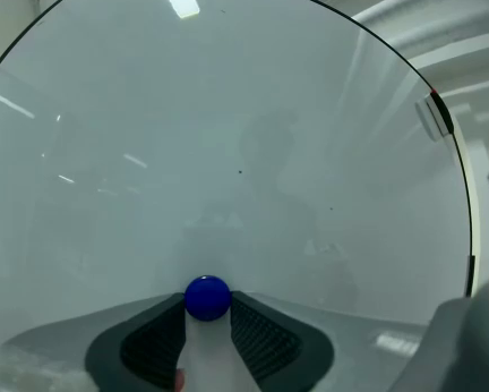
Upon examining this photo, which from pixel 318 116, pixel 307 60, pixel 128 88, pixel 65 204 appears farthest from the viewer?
pixel 307 60

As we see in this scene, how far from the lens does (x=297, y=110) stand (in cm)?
15.4

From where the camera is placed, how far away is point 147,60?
128mm

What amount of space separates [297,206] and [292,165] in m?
0.032

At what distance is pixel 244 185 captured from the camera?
123 millimetres

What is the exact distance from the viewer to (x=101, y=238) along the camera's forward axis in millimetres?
87

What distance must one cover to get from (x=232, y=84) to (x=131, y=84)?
0.093 metres

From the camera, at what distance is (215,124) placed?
12.9 centimetres

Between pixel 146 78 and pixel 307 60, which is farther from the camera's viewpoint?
pixel 307 60

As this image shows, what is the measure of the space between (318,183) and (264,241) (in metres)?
0.068

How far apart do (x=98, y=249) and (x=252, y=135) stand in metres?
0.143

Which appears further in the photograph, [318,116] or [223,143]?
[318,116]

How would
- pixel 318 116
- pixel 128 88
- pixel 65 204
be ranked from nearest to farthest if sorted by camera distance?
pixel 65 204 → pixel 128 88 → pixel 318 116

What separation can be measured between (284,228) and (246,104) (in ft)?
0.350

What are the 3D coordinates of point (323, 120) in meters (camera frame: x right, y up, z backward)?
(0.079, 0.073, -0.162)

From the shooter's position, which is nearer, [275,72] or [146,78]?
[146,78]

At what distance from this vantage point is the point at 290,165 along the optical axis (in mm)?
138

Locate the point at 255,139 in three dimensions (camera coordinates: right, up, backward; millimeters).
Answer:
(9, 44, -134)

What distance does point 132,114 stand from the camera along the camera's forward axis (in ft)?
0.363

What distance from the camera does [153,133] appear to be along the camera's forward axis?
11.2 centimetres

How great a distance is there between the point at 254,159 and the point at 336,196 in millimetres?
79

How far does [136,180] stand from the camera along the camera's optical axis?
101mm

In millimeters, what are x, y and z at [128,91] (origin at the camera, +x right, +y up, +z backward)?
(-97, 96, -115)
